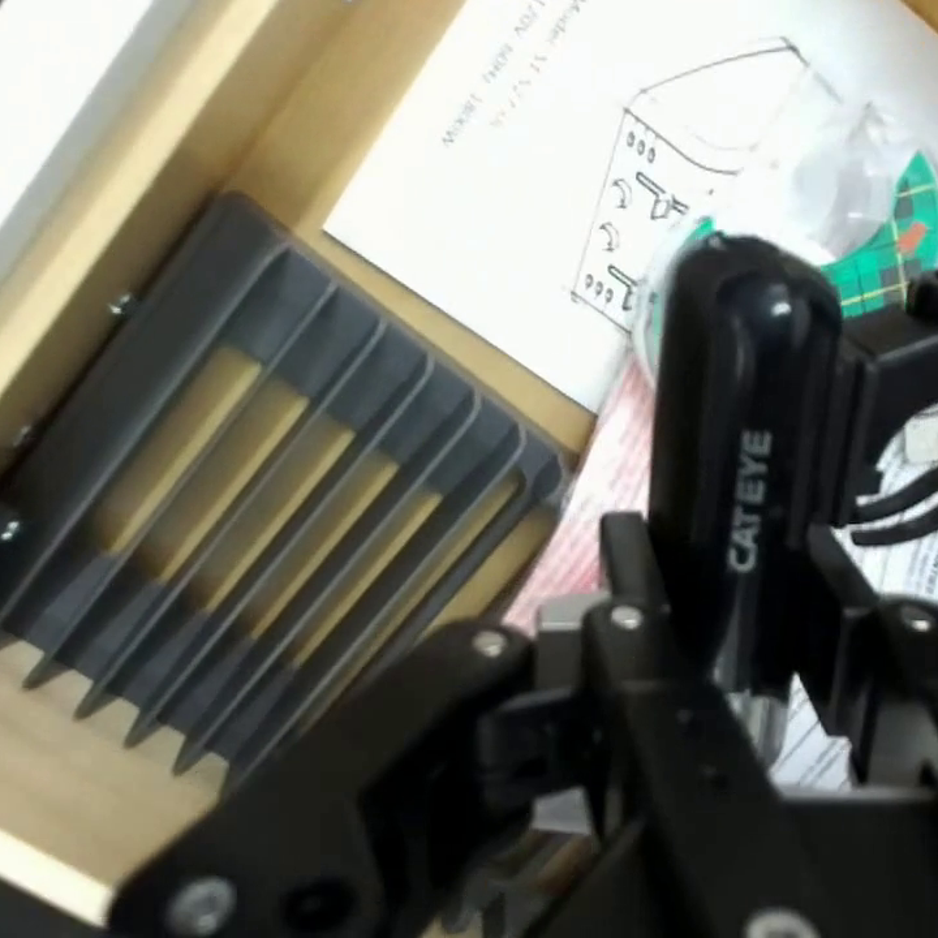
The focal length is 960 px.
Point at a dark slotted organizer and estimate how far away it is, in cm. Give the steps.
Position in the image: (120, 623)
Opposite edges: (97, 709), (400, 328)
Size in the image = sqrt((400 - 97)^2 + (709 - 328)^2) = 487 px
Real size ≈ 15.0 cm
Depth = focal length * real size / size in the image = 960 * 15.0 / 487 = 29.6 cm
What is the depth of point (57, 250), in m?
0.20
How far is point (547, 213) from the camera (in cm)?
27.7
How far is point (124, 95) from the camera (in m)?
0.18
